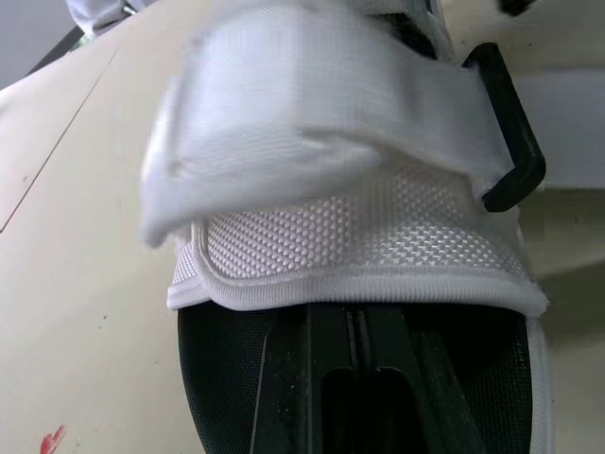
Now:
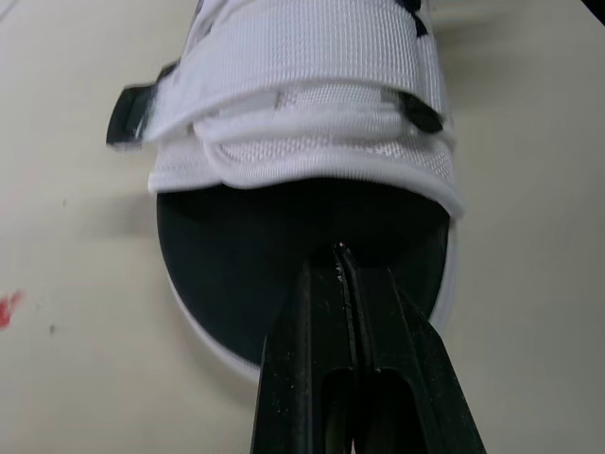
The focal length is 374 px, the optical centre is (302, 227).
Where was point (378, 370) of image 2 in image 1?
on the gripper
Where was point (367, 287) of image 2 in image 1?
on the gripper
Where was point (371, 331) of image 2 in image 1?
on the gripper
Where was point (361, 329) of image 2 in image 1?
on the gripper
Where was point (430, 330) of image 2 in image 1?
on the gripper
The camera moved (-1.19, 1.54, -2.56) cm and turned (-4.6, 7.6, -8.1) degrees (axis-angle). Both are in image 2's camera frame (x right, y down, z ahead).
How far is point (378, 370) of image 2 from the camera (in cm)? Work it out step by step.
Same point in image 1: it moves with the camera, so can't triangulate
Depth ≈ 5.7 cm
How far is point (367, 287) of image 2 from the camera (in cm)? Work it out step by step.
Same point in image 1: it moves with the camera, so can't triangulate
Depth ≈ 7.0 cm
